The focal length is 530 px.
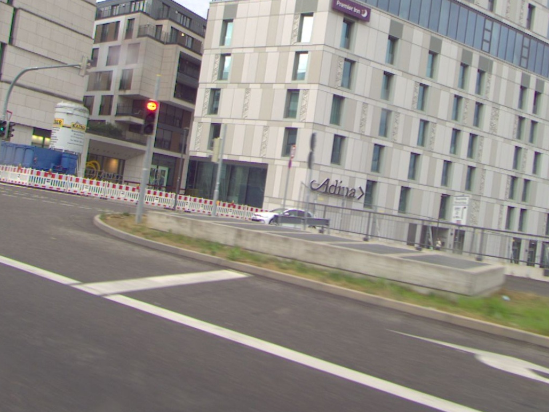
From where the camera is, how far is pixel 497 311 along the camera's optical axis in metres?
8.11

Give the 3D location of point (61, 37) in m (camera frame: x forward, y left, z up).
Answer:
(50.17, 20.27, 15.52)

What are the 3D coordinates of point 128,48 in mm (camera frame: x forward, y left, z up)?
(62133, 17283, 18008)

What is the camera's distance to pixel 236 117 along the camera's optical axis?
43.2 m

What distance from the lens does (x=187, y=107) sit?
63.8m

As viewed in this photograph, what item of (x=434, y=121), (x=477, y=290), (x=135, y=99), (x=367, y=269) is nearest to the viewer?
(x=477, y=290)

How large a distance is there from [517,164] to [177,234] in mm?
47797

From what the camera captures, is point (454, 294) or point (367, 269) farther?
point (367, 269)

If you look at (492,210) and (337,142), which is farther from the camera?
(492,210)

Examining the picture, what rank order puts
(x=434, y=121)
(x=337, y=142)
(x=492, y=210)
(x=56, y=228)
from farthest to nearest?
(x=492, y=210) > (x=434, y=121) > (x=337, y=142) > (x=56, y=228)

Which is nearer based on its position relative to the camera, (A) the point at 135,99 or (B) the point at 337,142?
(B) the point at 337,142

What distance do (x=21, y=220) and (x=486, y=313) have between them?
388 inches

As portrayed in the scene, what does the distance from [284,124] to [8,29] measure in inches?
1030

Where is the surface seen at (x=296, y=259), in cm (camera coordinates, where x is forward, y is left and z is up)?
(1059, -45, -103)

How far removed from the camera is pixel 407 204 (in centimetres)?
4475

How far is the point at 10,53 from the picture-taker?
4643 centimetres

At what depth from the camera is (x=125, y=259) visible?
8852 mm

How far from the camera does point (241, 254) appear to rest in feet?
36.0

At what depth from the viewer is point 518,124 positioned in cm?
5096

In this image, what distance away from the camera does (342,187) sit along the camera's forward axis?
40.6 metres

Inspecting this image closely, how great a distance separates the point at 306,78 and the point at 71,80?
84.3ft

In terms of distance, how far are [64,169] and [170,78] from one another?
99.7 feet

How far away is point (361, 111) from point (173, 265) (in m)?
34.4
